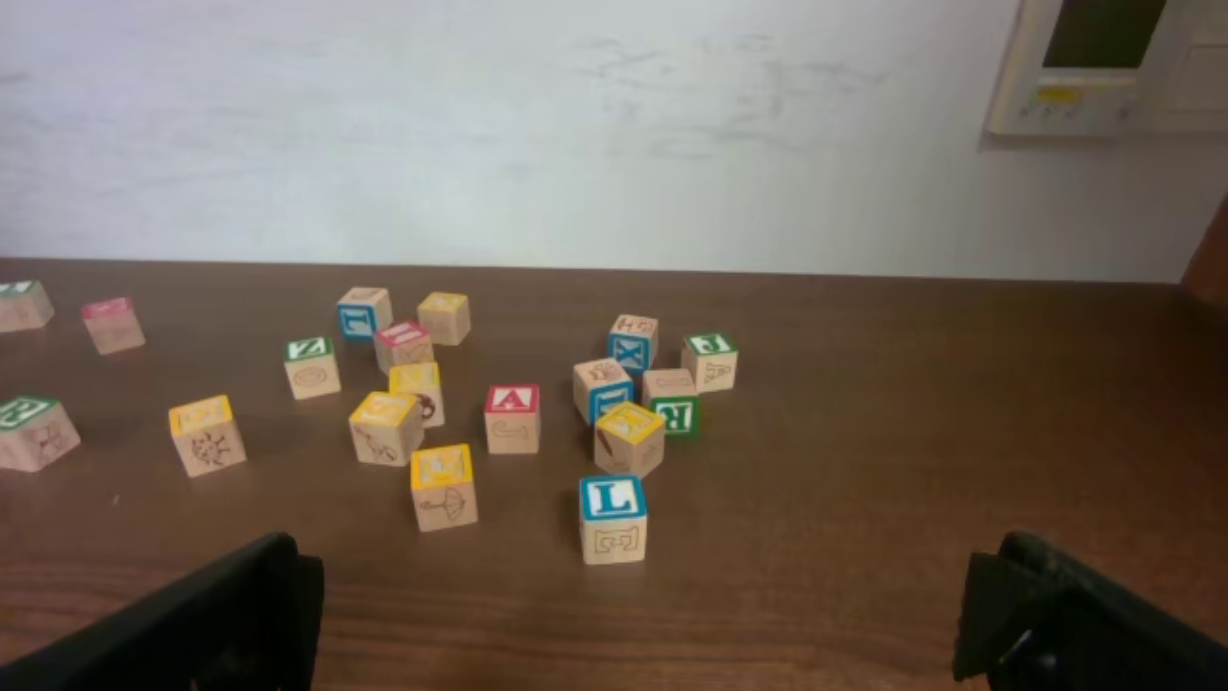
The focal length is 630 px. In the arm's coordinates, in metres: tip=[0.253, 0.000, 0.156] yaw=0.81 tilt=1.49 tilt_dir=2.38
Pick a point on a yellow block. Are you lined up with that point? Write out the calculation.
Yellow block: pixel (442, 467)
Where the gripper would land if lowered vertically: below the picture
Error right in the picture ~ -0.086 m
Error up in the picture ~ 0.183 m
Picture right, in the arm's axes = (cos(yaw), sin(yaw)) = (cos(0.81), sin(0.81)) = (0.689, 0.724)
Picture up, in the arm's axes = (-sin(yaw), cos(yaw)) = (-0.724, 0.689)
Move = error right * picture right + error up * picture up = -0.086 * (0.689, 0.724) + 0.183 * (-0.724, 0.689) = (-0.192, 0.064) m
New position = tip + move = (0.253, 0.000) + (-0.192, 0.064) = (0.061, 0.064) m
Length of the move = sqrt((-0.192)**2 + 0.064**2) = 0.202 m
Lined up (within 0.02 m)? 0.202 >= 0.02, so no
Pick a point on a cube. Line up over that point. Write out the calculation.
Cube: pixel (206, 438)
Where the gripper would land if lowered vertically: below the picture
Error right in the picture ~ -0.232 m
Error up in the picture ~ 0.216 m
Picture right, in the arm's axes = (cos(yaw), sin(yaw)) = (cos(0.81), sin(0.81)) = (0.689, 0.724)
Picture up, in the arm's axes = (-sin(yaw), cos(yaw)) = (-0.724, 0.689)
Move = error right * picture right + error up * picture up = -0.232 * (0.689, 0.724) + 0.216 * (-0.724, 0.689) = (-0.316, -0.019) m
New position = tip + move = (0.253, 0.000) + (-0.316, -0.019) = (-0.063, -0.019) m
Length of the move = sqrt((-0.316)**2 + (-0.019)**2) = 0.317 m
Lined up already (within 0.02 m)? 0.317 >= 0.02, so no
